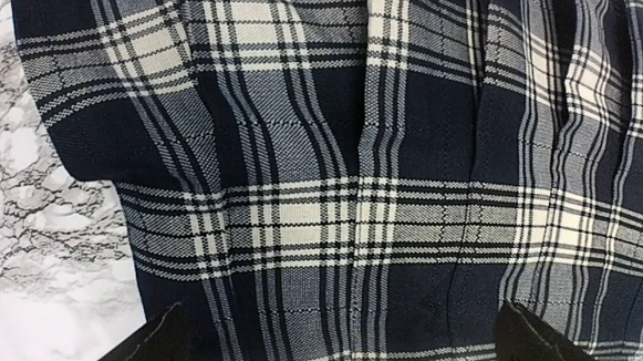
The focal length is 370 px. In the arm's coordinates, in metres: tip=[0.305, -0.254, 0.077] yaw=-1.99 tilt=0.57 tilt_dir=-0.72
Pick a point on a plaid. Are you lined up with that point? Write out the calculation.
Plaid: at (374, 98)
Going straight down, the gripper lands at: (319, 282)
Error right in the image ≈ 0.021 m
Error up in the image ≈ 0.073 m
Image right, in the arm's axes = (cos(yaw), sin(yaw)) = (cos(-1.99), sin(-1.99)) = (-0.407, -0.913)
Image up, in the arm's axes = (-sin(yaw), cos(yaw)) = (0.913, -0.407)
Move = error right * image right + error up * image up = 0.021 * (-0.407, -0.913) + 0.073 * (0.913, -0.407) = (0.058, -0.049) m
Goal = tip + move = (0.305, -0.254) + (0.058, -0.049) = (0.363, -0.303) m
Length of the move = sqrt(0.058^2 + (-0.049)^2) = 0.076 m
Lined up (within 0.02 m)? 0.076 >= 0.02, so no
